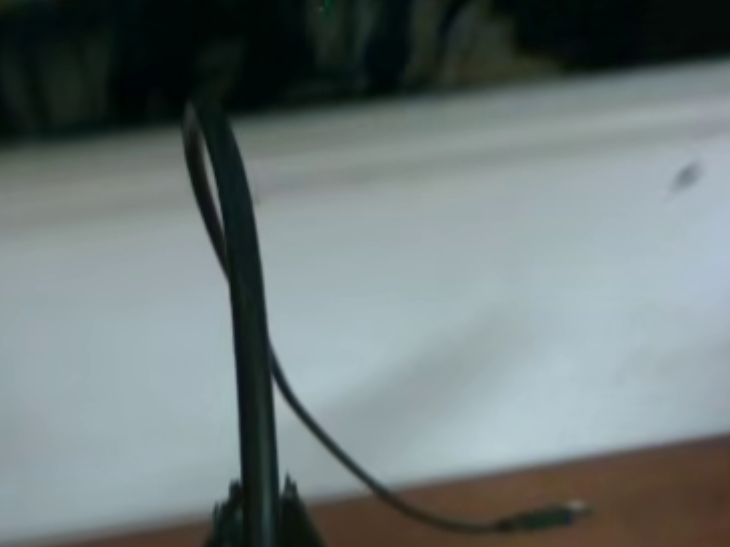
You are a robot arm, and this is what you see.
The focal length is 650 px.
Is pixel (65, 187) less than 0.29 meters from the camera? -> nope
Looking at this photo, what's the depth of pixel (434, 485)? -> roughly 0.674 meters
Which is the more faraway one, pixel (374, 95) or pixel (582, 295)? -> pixel (582, 295)
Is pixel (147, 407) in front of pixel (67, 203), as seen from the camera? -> nope
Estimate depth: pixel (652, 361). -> roughly 0.636 meters
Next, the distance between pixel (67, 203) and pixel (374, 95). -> roughly 0.229 meters
